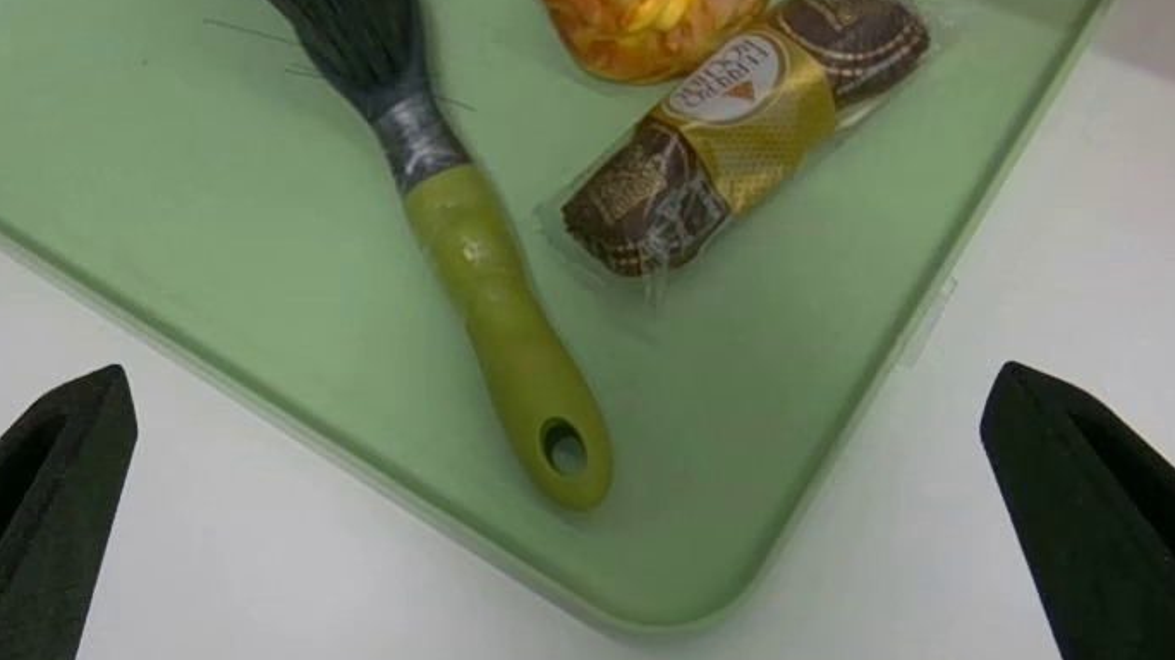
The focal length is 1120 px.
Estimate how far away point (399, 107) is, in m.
0.351
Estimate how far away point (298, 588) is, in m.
0.354
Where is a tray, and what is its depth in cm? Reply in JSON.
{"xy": [110, 117], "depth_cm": 41.7}
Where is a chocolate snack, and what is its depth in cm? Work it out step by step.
Pixel: (691, 172)
Edges: (699, 71), (787, 174)
Size in pixels = sqrt((787 - 699)^2 + (174 - 71)^2) = 135 px
Actual size: about 4.0 cm
Distance from the camera = focal length * actual size / size in pixels = 1120 * 4.0 / 135 = 33.2 cm
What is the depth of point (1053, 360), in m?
0.314
